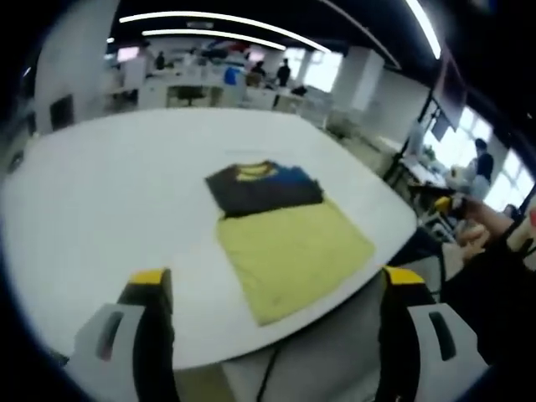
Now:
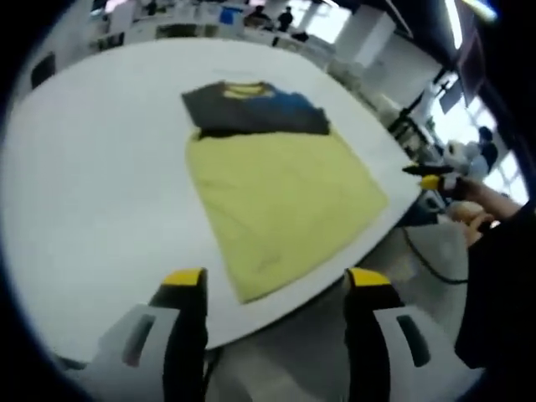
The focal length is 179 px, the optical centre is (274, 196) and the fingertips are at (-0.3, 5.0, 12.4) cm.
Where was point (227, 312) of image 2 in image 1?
[249, 332]
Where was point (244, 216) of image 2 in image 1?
[260, 273]
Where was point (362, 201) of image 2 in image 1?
[349, 254]
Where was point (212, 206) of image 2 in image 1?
[238, 268]
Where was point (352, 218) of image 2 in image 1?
[340, 268]
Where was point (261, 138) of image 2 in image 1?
[270, 215]
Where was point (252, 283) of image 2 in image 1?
[265, 314]
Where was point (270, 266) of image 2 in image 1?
[278, 303]
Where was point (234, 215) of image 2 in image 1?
[253, 273]
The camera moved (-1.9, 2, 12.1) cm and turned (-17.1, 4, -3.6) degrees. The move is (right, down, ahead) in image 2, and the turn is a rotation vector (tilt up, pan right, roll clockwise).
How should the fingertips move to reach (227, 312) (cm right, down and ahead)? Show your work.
In image 1: (249, 332)
Lens distortion: too large to triangulate
Estimated depth: about 15.0 cm
Right of the camera: about -4.9 cm
Down from the camera: about 12.0 cm
From the fingertips = (right, down, depth) - fingertips = (-4.9, 12.0, 15.0) - (-0.3, 5.0, 12.4) = (-4.6, 7.0, 2.6) cm
Between the fingers? no
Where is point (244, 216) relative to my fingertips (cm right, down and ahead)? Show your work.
In image 1: (260, 273)
Lens distortion: small
Corrected for the turn = (260, 273) rotated by (17.1, -4, 3.6) degrees = (246, 214)
Parallax in x = 246 - 244 = 2 px, too small to triangulate
Estimated depth: about 21.5 cm
Right of the camera = (x - centre x) * depth / focal length = (244 - 274) * 21.5 / 179 = -3.6 cm
Down from the camera = (y - centre y) * depth / focal length = (216 - 196) * 21.5 / 179 = 2.4 cm
From the fingertips = (right, down, depth) - fingertips = (-3.6, 2.4, 21.5) - (-0.3, 5.0, 12.4) = (-3.3, -2.6, 9.1) cm
Between the fingers? no
